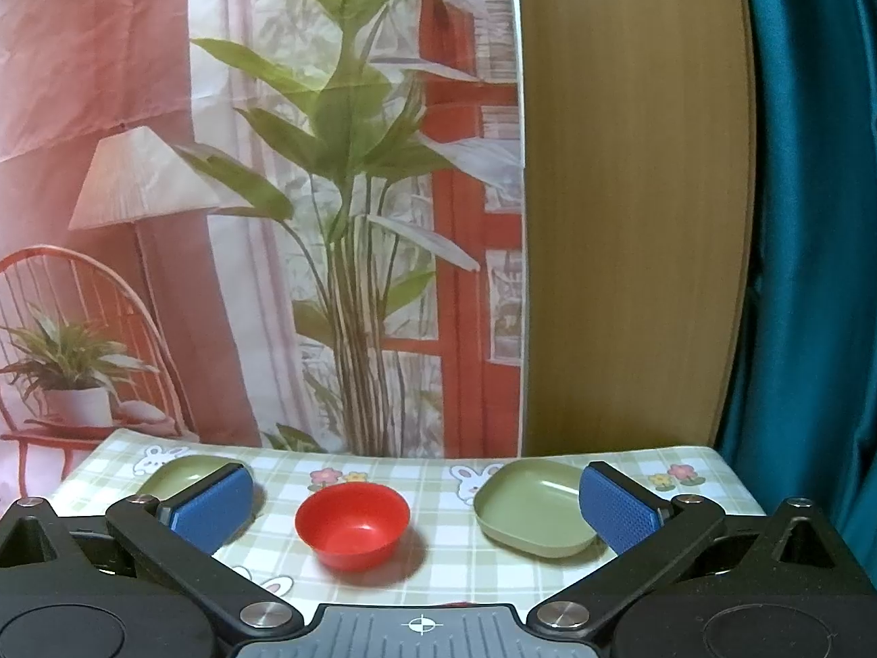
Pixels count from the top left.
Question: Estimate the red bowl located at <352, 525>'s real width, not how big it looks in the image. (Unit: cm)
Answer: 11.7 centimetres

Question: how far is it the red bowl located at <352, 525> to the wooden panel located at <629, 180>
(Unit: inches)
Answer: 20.7 inches

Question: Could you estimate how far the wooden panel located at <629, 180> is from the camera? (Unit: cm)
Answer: 56.8 centimetres

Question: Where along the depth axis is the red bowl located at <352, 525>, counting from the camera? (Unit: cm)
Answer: 52.7 centimetres

